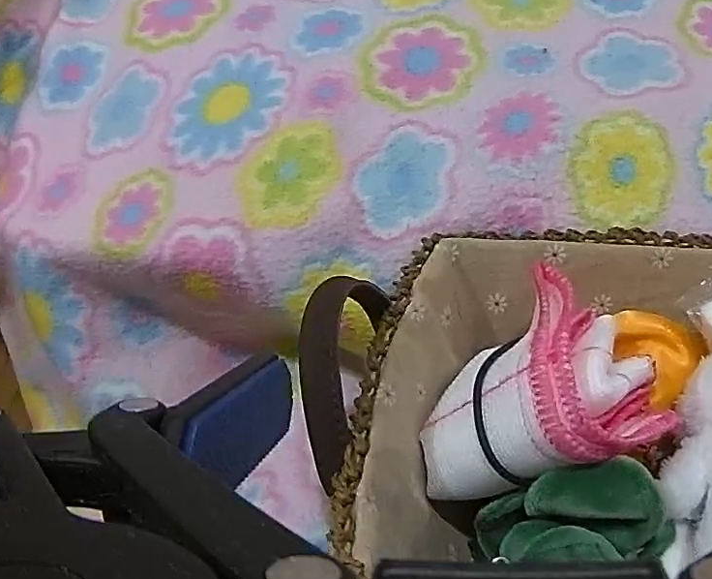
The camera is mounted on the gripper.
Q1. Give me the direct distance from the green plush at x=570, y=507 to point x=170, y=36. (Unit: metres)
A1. Approx. 0.344 metres

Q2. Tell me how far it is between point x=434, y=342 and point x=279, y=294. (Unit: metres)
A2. Approx. 0.086 metres

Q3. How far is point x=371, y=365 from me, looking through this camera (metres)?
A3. Approx. 0.250 metres

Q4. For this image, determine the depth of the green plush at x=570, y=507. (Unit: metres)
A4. Approx. 0.214 metres

